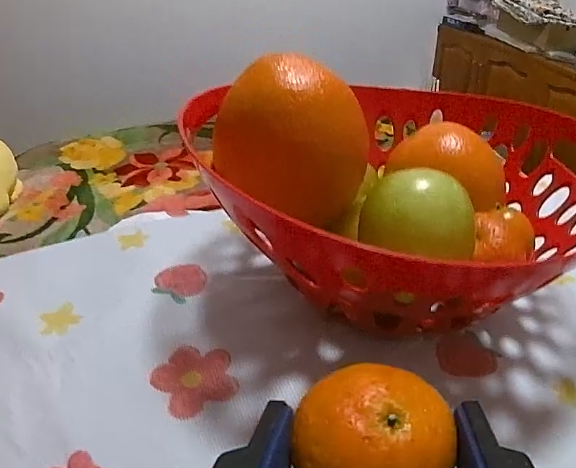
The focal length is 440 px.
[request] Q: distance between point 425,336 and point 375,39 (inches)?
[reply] Best guess: 84.7 in.
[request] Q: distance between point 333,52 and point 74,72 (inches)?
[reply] Best guess: 48.5 in.
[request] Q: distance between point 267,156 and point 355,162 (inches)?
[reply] Best guess: 1.7 in.
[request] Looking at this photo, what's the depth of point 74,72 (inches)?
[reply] 68.6 in.
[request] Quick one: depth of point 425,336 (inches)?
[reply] The camera is 8.8 in from point 425,336.
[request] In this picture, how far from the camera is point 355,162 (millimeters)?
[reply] About 209 mm from the camera.
